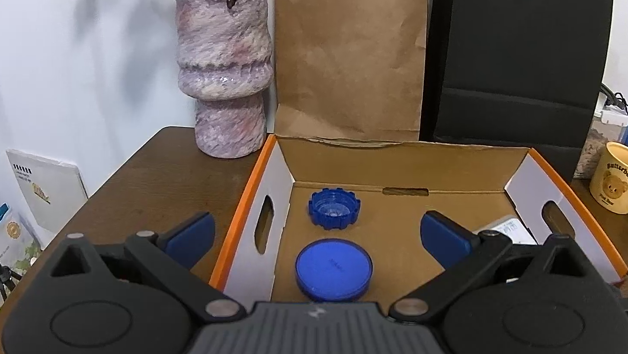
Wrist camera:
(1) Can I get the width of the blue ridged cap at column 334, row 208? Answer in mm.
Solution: ~54 mm
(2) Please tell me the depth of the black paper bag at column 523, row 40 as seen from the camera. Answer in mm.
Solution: ~329 mm
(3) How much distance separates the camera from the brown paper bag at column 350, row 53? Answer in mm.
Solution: ~410 mm
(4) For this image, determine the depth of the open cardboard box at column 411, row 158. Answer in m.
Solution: ~0.37 m
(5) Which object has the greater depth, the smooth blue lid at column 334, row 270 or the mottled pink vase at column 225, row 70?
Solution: the mottled pink vase
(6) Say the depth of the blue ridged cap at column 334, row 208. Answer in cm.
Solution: ~33 cm
